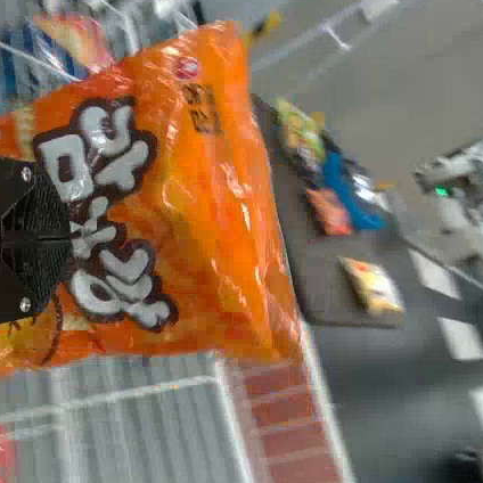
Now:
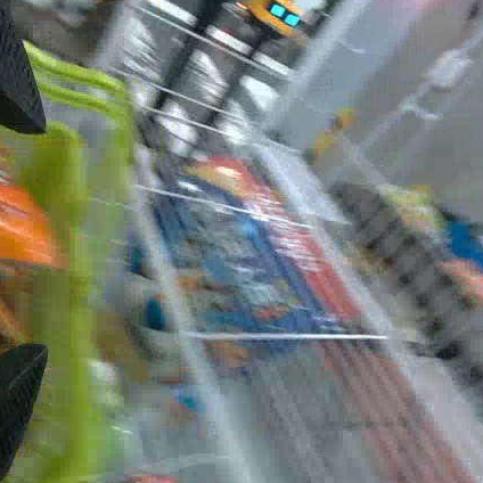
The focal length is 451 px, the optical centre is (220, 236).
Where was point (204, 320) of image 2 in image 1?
hidden
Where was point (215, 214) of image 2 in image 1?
[49, 79]
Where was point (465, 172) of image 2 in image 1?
[358, 110]
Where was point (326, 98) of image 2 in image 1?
out of view
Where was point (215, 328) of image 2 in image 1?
hidden
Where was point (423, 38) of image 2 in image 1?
out of view
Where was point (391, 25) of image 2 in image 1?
out of view
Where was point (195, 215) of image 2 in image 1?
[28, 75]
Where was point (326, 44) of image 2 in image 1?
out of view
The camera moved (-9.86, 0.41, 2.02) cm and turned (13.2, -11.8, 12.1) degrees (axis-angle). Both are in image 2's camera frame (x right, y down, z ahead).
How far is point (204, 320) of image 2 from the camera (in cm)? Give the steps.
Match in image 1: hidden, so can't triangulate
Estimated depth: about 49.7 cm
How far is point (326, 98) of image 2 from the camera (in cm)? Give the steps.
Match in image 1: out of view, so can't triangulate
Estimated depth: about 226.2 cm
